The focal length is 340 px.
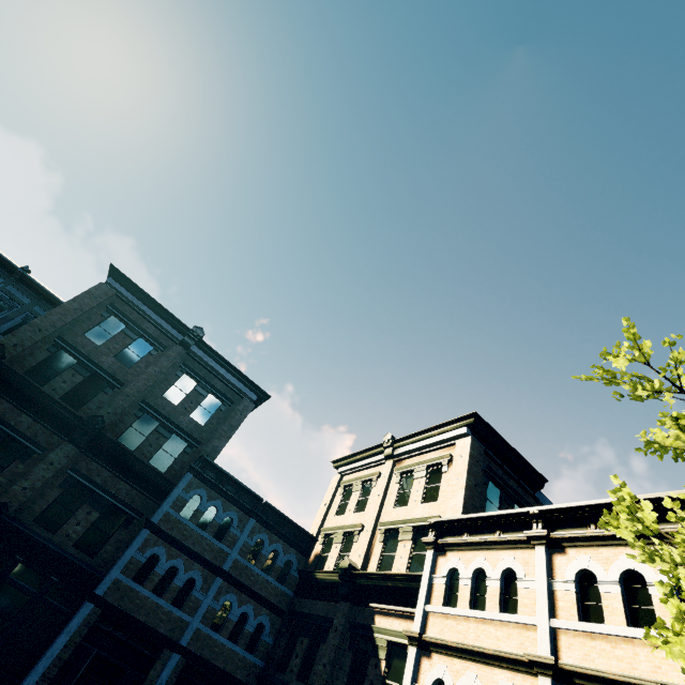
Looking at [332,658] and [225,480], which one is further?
[225,480]

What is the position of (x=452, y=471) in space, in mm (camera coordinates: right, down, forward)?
(4810, 5654, 15016)

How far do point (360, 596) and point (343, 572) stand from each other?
1.12 m

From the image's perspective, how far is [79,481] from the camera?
14.9 metres

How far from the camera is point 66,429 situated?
1552cm

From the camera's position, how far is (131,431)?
17.1 meters

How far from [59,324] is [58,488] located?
769cm

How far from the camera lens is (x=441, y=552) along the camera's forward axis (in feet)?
39.4

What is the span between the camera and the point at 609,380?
19.5 ft

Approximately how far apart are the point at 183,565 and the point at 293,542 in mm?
5499

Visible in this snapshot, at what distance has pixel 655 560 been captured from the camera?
492cm

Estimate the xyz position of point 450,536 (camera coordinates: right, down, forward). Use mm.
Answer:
(3820, 6899, 12164)

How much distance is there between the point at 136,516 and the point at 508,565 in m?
15.3

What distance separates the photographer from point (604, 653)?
23.7ft

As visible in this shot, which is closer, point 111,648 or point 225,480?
point 111,648

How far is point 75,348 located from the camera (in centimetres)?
1686

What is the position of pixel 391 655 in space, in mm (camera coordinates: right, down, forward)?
(1658, 10662, 11664)

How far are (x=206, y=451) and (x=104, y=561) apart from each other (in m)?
5.87

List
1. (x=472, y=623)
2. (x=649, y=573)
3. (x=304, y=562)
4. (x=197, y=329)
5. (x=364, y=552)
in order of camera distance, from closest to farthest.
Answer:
1. (x=649, y=573)
2. (x=472, y=623)
3. (x=364, y=552)
4. (x=304, y=562)
5. (x=197, y=329)

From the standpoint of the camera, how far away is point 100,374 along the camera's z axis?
17.0m

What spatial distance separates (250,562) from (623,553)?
1555 centimetres

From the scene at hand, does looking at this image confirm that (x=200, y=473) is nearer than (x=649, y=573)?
No

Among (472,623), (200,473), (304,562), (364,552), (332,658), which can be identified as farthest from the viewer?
(304,562)
